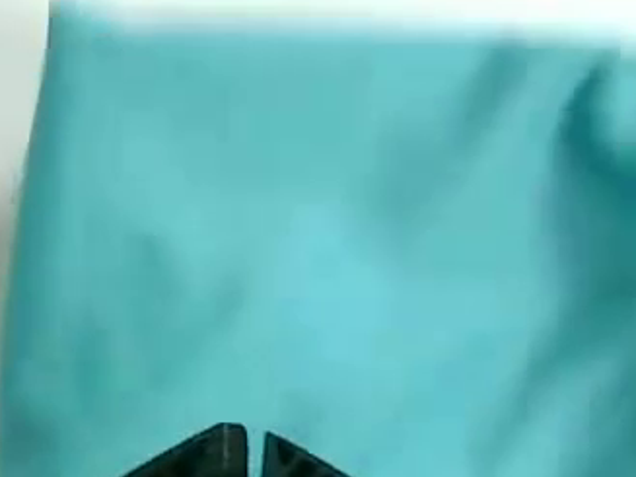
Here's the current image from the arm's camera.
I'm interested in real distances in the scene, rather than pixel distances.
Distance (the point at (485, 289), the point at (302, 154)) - 7.0 centimetres
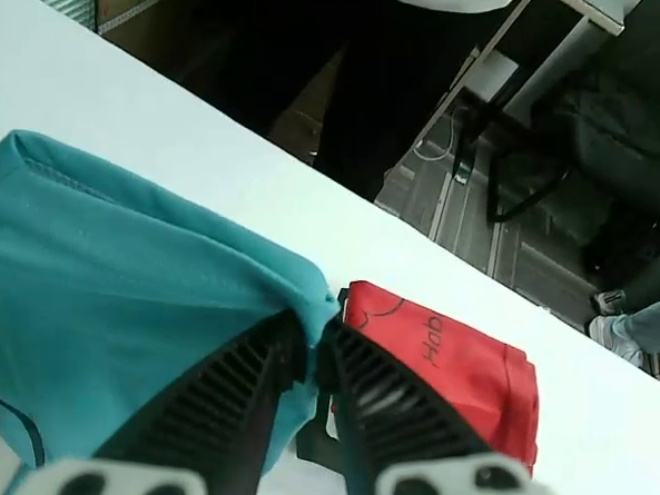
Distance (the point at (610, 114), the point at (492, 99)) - 42.8 centimetres
